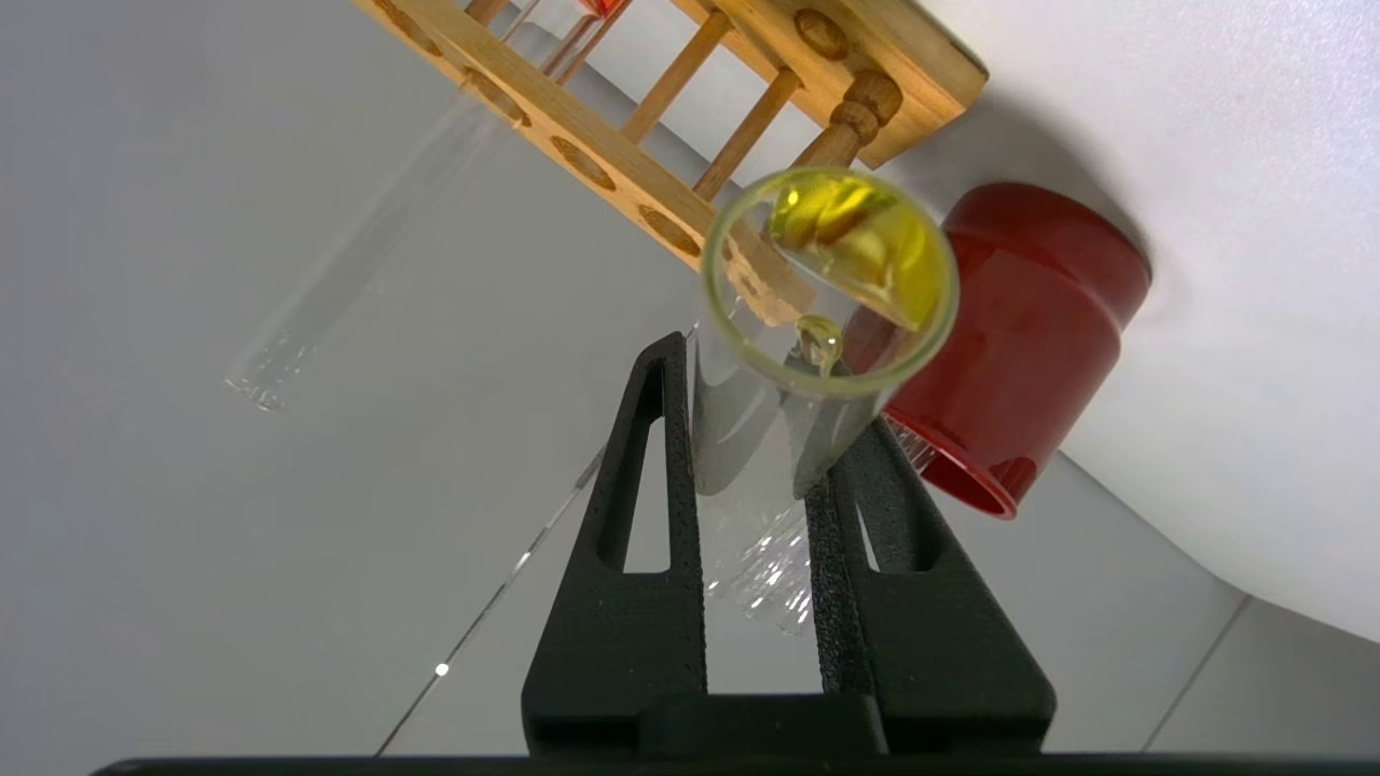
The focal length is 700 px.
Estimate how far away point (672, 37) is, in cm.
29.5
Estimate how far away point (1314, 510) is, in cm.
29.1
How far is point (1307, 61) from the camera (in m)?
0.134
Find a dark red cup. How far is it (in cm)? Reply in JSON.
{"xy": [994, 400], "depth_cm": 20.6}
